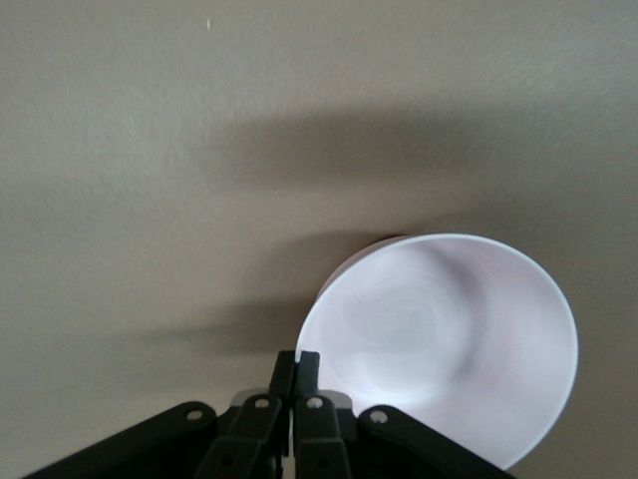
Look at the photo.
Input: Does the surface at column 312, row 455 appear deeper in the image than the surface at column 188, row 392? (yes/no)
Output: No
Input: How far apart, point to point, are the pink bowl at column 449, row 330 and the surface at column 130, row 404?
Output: roughly 171 millimeters
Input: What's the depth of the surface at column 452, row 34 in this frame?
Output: Around 164 millimeters.
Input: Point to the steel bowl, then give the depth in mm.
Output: I can't spot any steel bowl.
